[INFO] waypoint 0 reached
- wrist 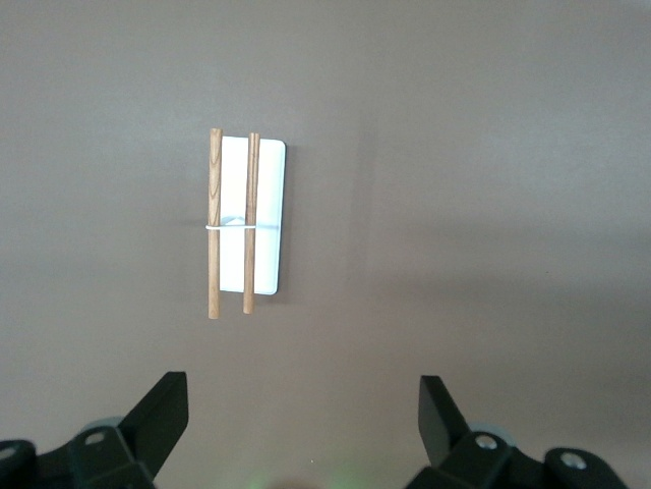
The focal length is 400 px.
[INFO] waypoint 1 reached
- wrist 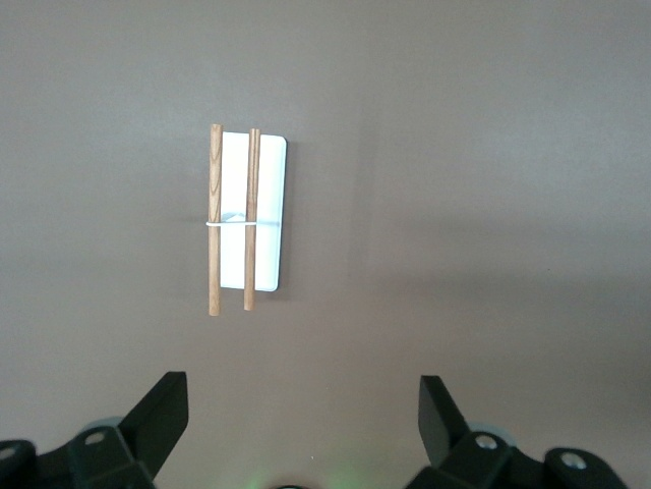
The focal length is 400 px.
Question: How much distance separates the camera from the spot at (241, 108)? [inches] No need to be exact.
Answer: Approximately 23 inches.

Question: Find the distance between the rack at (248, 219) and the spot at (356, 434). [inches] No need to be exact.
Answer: Approximately 17 inches.

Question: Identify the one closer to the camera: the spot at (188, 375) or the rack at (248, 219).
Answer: The rack at (248, 219).

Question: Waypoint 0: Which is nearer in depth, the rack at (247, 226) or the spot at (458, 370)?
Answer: The rack at (247, 226).

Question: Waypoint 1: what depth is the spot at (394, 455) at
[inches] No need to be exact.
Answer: Approximately 27 inches.

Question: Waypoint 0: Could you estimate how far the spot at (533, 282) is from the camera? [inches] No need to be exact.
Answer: Approximately 24 inches.

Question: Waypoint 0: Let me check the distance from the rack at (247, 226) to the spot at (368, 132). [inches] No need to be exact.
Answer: Approximately 9 inches.

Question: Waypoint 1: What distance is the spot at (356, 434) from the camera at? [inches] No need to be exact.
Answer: Approximately 27 inches.

